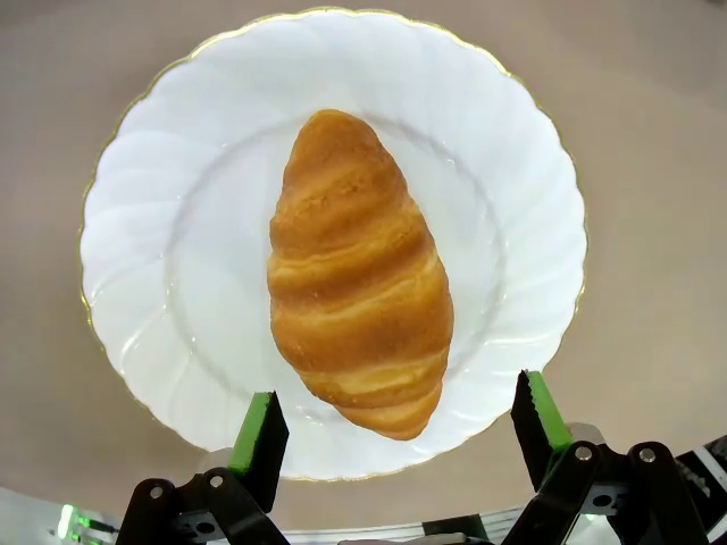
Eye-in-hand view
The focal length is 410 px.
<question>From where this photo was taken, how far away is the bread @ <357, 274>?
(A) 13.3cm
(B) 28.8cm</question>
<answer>(A)</answer>
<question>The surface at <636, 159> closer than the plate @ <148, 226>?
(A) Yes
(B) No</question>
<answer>(B)</answer>
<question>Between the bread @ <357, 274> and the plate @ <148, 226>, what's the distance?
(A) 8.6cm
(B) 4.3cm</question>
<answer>(A)</answer>
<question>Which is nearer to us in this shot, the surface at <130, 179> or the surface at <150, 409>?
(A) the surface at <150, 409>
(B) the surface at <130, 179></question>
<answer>(B)</answer>
